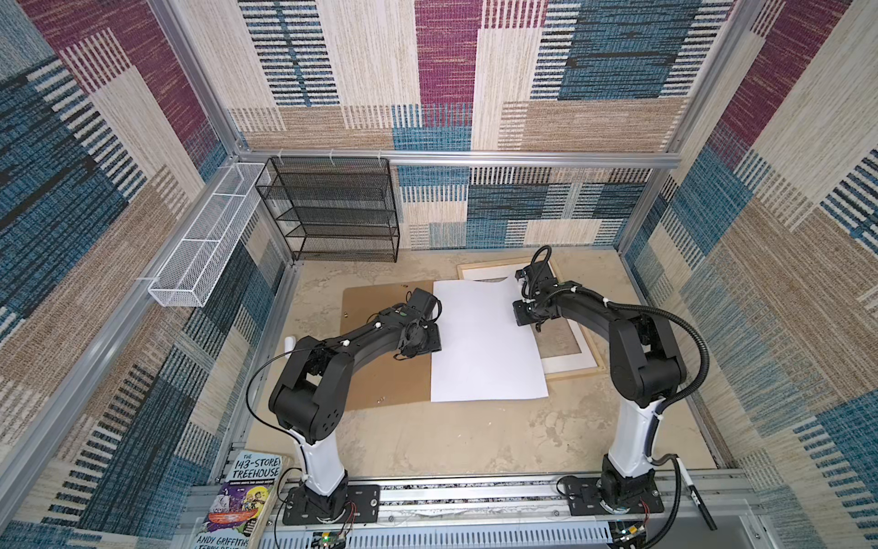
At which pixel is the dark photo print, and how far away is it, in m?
(484, 355), 0.957 m
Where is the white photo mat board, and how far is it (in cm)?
(553, 364), 97.1 cm
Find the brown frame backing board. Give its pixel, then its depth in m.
(363, 300), 1.131 m
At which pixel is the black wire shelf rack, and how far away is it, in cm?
(328, 208), 112.6 cm
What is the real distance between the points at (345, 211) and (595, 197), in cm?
81.4
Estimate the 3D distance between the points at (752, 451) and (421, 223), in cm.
104.3
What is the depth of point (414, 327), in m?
0.711
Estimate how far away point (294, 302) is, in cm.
110.6
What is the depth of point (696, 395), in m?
0.930
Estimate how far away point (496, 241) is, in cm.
126.0
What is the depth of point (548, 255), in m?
0.832
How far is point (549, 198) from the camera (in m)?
1.131
